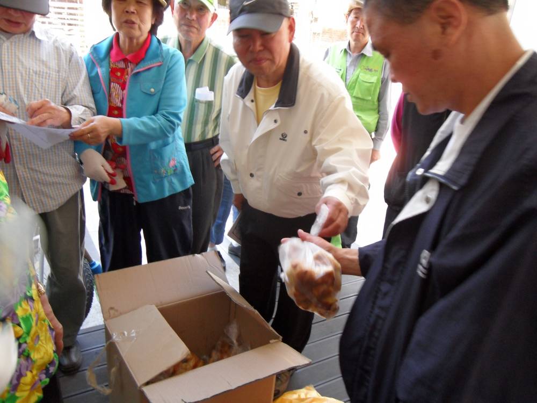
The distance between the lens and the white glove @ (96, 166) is 2382mm.
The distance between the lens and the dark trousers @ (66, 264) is 2424mm.
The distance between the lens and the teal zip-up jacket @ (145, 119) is 2415mm.
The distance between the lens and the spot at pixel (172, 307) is 2109mm.
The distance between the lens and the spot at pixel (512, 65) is 1404mm.
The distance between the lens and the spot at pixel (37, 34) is 2264mm.
